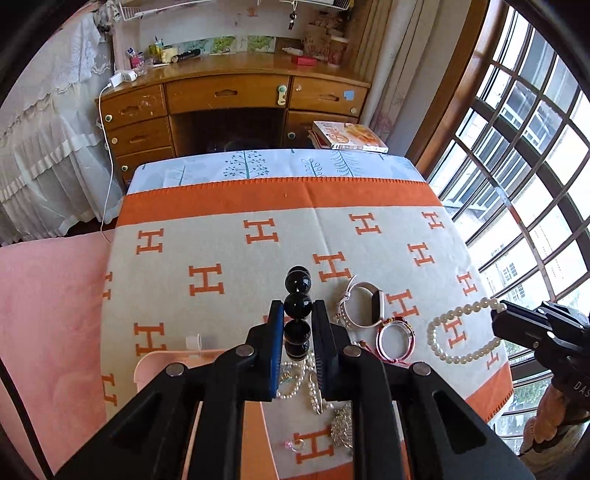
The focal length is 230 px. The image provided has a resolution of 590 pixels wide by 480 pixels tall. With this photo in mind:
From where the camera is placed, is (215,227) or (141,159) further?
(141,159)

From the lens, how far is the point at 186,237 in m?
0.308

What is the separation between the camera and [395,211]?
39.8 centimetres

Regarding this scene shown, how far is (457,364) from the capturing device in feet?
0.829

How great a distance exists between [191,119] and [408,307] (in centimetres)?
108.1

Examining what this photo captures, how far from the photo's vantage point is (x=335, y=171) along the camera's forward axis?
1.430 ft

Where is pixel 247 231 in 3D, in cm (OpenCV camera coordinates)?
(-6.7, -2.9, 32.8)

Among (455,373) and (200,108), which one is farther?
(200,108)

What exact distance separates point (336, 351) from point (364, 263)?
262 mm

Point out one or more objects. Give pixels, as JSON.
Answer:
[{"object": "black round-bead bracelet", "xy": [298, 307]}, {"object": "white pearl-bead bracelet", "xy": [463, 332]}]

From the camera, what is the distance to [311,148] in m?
0.983

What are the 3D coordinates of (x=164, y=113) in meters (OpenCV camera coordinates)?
(-0.525, -0.559, 0.688)

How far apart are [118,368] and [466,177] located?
1.103 metres

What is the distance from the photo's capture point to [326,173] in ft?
1.404

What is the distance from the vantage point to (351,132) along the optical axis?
29.20 inches

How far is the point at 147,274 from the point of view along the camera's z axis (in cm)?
26.9

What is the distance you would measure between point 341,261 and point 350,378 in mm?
258

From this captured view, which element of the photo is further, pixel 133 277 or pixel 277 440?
pixel 133 277
